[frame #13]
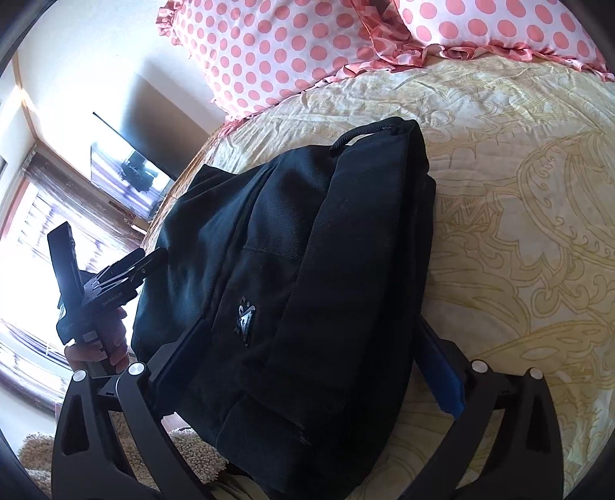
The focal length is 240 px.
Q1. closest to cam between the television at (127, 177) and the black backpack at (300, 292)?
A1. the black backpack

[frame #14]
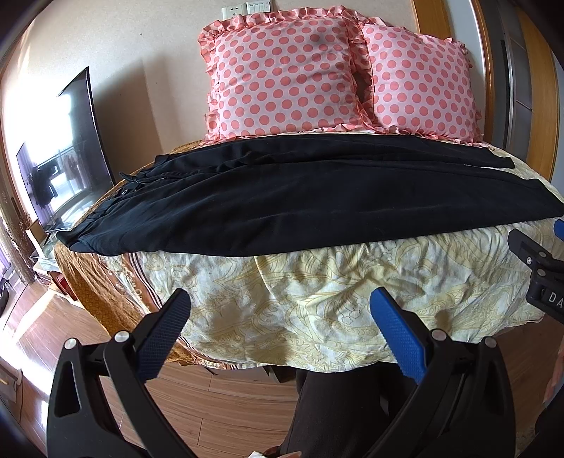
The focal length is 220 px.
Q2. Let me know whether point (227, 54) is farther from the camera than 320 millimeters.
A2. yes

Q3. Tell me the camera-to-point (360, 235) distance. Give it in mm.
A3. 164 millimeters

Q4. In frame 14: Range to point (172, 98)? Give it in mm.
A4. 632 millimeters

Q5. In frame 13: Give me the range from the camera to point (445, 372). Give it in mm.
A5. 66 millimeters

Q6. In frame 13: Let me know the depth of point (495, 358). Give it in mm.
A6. 74 millimeters

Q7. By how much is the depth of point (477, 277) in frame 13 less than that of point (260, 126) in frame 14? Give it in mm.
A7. 456 millimeters

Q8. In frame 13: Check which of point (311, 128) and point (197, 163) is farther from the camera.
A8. point (197, 163)

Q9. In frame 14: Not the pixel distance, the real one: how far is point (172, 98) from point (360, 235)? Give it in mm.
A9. 829 millimeters

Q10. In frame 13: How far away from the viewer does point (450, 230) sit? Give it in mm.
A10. 118 millimeters

